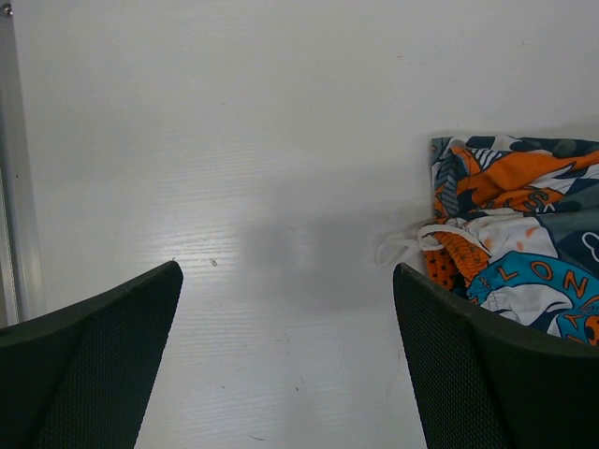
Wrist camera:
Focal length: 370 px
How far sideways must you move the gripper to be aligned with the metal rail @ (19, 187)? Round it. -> Left by 0.25 meters.
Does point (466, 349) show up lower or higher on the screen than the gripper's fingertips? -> Lower.
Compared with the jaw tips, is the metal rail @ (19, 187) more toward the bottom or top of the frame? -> Top.
